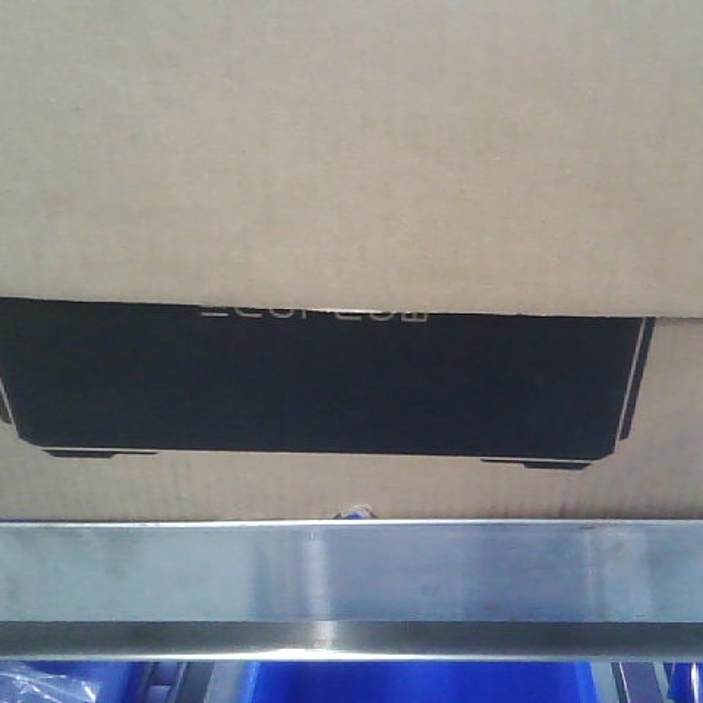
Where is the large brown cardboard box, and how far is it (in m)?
(381, 258), 0.240 m
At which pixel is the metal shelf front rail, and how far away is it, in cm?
(240, 583), 33.7 cm
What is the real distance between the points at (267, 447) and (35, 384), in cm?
9.2
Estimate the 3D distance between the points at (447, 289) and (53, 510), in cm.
20.6
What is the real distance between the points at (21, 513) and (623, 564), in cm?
26.8
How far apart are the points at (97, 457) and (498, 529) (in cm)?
17.4
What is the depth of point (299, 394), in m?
0.285
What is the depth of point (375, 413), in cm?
29.2
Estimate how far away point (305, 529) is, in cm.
31.7
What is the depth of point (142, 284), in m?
0.244
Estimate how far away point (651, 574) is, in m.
0.330
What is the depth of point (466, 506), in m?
0.316
